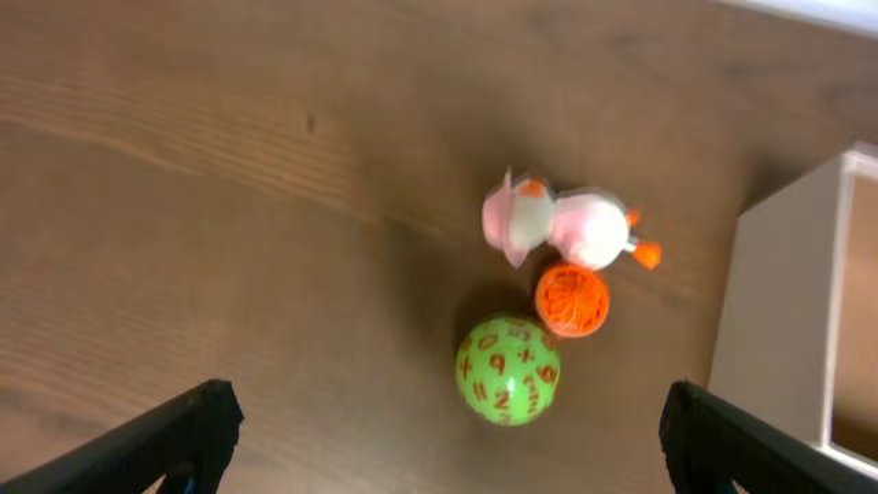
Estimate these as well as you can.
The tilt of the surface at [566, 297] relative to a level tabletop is 2°.
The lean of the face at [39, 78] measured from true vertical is 90°.
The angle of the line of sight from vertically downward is 21°.
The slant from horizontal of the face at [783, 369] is 88°.
